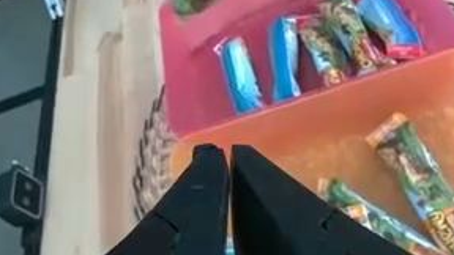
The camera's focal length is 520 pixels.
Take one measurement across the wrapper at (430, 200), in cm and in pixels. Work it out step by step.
Actual size ≈ 3.1 cm
Edges: (416, 211), (449, 188)
Size in pixels = √((449 - 416)² + (211 - 188)²) = 40 px
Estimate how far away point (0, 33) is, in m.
2.387
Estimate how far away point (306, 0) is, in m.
0.565
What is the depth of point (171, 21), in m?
0.558
